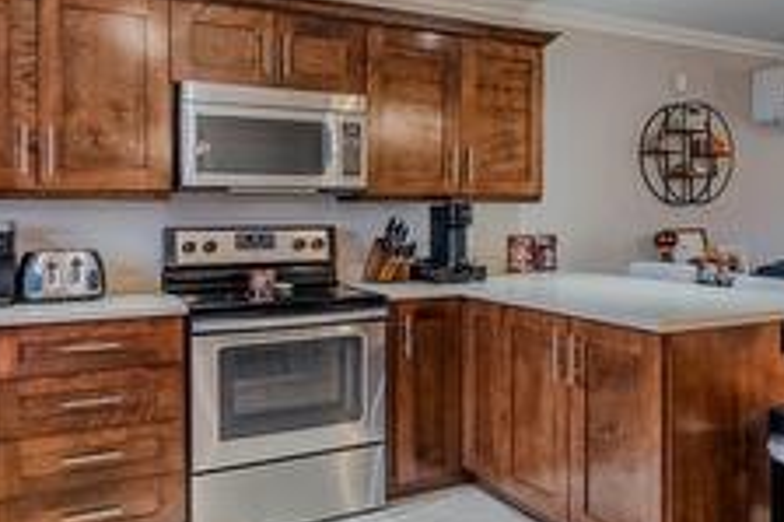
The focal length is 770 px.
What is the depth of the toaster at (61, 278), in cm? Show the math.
Endpoints: (17, 277), (106, 273)
True span ~ 35.4 cm
Apparent span = sqrt((106 - 17)**2 + (277 - 273)**2) = 89 px
Distance = focal length * true span / apparent span = 770 * 35.4 / 89 = 306.3 cm
